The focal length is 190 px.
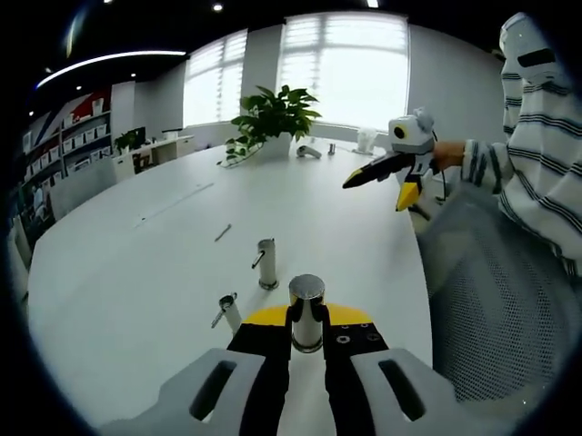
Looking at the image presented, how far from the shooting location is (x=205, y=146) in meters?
3.094

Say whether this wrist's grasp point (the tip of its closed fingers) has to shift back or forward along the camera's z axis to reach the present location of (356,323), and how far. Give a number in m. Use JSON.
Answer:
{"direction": "back", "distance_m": 0.032}

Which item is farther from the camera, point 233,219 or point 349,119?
point 349,119

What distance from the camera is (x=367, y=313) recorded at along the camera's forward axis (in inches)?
8.07

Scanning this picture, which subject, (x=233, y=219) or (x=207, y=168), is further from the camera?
(x=207, y=168)

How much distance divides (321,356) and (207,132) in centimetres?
375.8

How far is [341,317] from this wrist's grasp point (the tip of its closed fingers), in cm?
3.1

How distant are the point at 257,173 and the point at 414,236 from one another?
53.4 cm

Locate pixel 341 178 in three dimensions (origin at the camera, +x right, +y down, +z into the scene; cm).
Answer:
(13.1, -15.2, 65.3)

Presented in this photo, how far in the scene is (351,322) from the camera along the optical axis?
0.084 m

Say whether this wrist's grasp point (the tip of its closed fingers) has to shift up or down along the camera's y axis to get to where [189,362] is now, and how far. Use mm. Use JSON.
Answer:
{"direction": "down", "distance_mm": 83}

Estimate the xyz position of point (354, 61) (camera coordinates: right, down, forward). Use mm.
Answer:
(636, -2038, 1745)

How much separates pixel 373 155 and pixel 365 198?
2.805 feet

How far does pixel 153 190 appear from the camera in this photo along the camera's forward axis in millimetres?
499

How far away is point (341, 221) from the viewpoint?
39.5cm

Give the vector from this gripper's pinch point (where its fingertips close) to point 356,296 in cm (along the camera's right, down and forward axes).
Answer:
(6.4, 3.7, 11.3)

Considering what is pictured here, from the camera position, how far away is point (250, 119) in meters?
0.713

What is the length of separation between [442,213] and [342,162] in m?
0.657

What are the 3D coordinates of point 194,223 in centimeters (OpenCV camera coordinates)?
(-22.3, 0.4, 34.7)

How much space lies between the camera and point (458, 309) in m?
0.183

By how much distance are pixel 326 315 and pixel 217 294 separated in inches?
6.85

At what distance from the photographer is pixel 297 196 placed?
489 millimetres

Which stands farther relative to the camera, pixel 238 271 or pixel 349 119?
pixel 349 119

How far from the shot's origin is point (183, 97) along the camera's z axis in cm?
281.6

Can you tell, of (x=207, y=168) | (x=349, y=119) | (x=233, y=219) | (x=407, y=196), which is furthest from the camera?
(x=349, y=119)

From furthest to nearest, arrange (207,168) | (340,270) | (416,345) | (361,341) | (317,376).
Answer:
(207,168)
(340,270)
(416,345)
(317,376)
(361,341)

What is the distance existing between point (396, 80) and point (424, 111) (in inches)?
91.27
